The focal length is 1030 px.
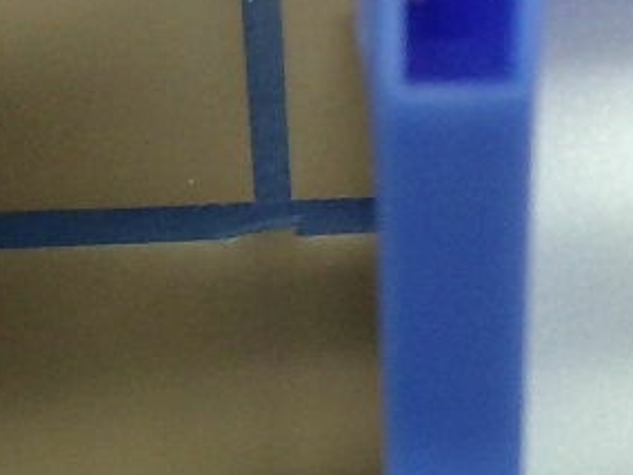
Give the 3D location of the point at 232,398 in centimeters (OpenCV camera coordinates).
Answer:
(-2.4, 4.5, 28.7)

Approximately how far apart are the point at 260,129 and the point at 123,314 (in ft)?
0.205

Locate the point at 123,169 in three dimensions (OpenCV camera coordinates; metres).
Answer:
(-0.050, -0.017, 0.273)

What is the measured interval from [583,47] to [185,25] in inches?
3.97

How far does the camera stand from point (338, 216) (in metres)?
0.277

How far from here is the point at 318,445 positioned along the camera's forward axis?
0.291 metres

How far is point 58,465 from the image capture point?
29.0cm

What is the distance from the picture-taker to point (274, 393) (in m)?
0.287

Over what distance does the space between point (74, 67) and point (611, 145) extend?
0.140m

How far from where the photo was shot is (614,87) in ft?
0.878

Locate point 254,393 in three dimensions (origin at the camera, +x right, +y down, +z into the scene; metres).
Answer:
(-0.017, 0.044, 0.287)

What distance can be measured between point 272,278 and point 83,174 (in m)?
0.056

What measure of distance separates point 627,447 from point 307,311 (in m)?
0.100

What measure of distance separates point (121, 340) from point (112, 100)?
64 millimetres

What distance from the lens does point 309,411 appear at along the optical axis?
28.8cm

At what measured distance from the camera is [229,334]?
28.3 centimetres

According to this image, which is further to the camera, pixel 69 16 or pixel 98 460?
pixel 98 460

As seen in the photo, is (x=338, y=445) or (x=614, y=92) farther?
(x=338, y=445)

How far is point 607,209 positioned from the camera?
27.4 centimetres

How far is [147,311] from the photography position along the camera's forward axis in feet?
0.923
